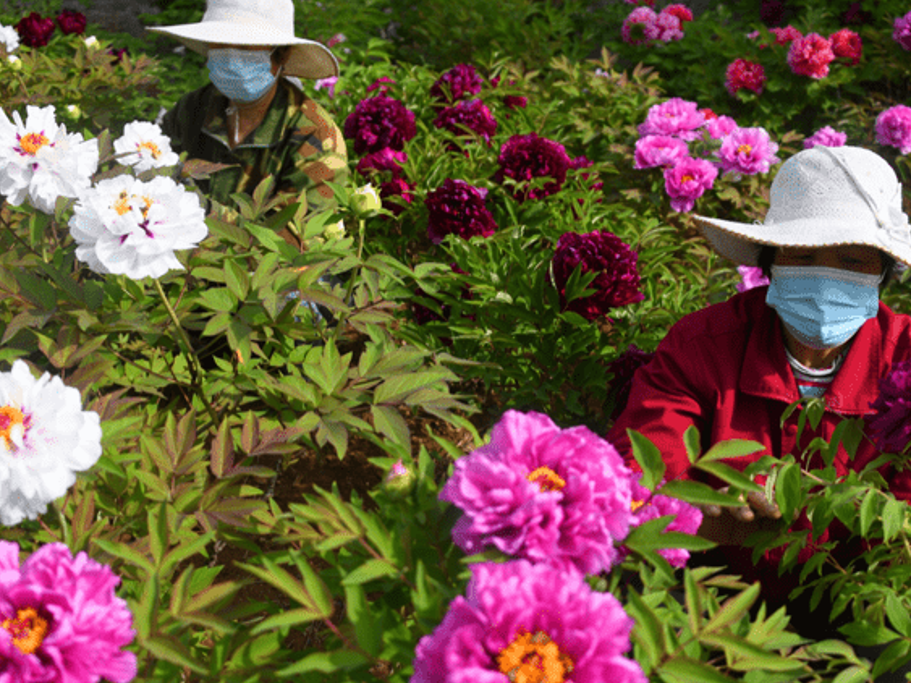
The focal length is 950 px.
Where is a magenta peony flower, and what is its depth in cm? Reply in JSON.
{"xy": [534, 674], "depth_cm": 66.6}
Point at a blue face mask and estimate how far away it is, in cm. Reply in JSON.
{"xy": [822, 303], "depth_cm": 125.1}
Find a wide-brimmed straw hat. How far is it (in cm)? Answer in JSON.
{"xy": [835, 212], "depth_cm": 124.9}
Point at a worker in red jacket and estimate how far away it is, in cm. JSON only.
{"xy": [795, 352], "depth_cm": 132.3}
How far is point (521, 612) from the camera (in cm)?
67.2
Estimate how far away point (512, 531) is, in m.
0.74
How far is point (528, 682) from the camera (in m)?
0.66
